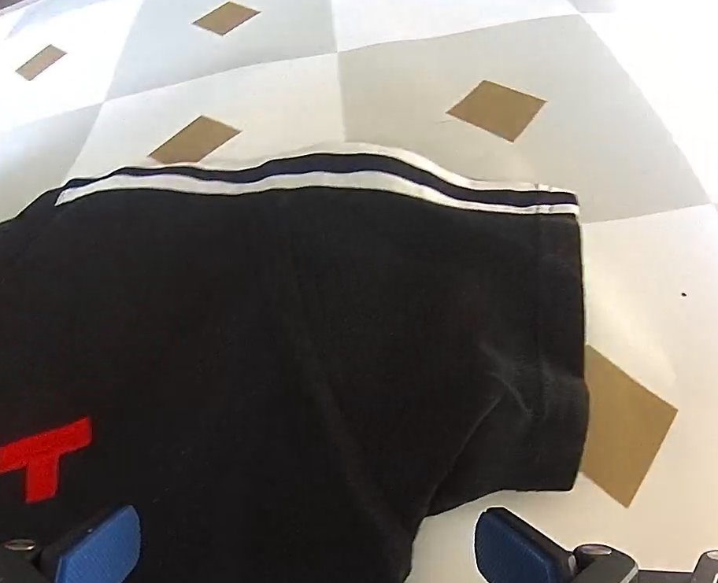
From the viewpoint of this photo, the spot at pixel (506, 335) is 195 millimeters away.
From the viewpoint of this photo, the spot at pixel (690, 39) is 338 millimeters away.
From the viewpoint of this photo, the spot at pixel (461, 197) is 238 millimeters away.
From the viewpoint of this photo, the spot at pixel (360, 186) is 243 millimeters away.
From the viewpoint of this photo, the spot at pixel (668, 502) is 169 millimeters away.
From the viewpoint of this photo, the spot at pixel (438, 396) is 183 millimeters away.
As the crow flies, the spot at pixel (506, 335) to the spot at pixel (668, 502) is 81 millimeters.
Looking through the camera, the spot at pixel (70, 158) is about 339 millimeters away.
